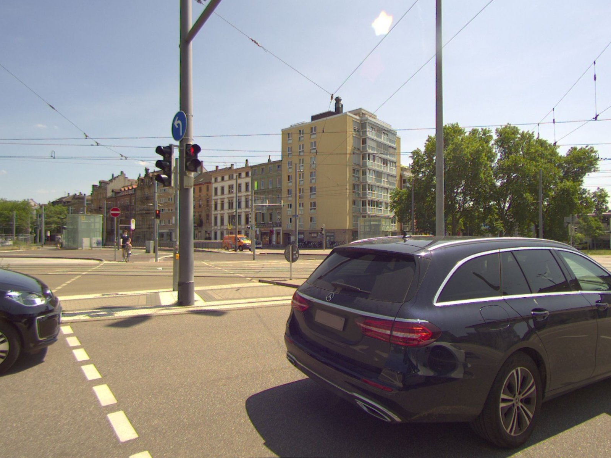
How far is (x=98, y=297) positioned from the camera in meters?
8.27

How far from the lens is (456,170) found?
2219 inches

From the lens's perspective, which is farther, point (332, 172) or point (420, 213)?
point (332, 172)

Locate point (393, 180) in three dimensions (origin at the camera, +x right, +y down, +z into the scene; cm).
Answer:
(1841, -975, 7961)

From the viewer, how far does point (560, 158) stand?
65.2m

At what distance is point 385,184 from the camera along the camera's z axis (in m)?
73.8

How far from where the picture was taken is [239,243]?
157ft

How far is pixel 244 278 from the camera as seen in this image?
42.3 ft

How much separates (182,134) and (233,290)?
396cm

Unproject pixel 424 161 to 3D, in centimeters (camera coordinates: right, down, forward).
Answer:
(1992, -1091, 6372)

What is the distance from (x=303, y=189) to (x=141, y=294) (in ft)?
208

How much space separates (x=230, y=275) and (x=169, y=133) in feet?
22.3

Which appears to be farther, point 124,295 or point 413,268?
point 124,295

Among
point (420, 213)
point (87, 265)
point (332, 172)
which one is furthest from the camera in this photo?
point (332, 172)

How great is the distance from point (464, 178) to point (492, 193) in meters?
7.18

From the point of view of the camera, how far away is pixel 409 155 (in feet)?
224

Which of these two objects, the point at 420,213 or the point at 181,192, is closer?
the point at 181,192

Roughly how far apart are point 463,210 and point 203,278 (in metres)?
60.3

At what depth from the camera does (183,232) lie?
7573 millimetres

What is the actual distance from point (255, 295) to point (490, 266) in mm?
6413

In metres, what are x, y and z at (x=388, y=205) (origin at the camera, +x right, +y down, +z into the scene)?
(14.29, -3.81, 65.71)

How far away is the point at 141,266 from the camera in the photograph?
17.4 meters

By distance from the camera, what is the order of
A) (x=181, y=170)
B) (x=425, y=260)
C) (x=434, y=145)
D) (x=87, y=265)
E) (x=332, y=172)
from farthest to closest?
(x=332, y=172) > (x=87, y=265) > (x=434, y=145) > (x=181, y=170) > (x=425, y=260)
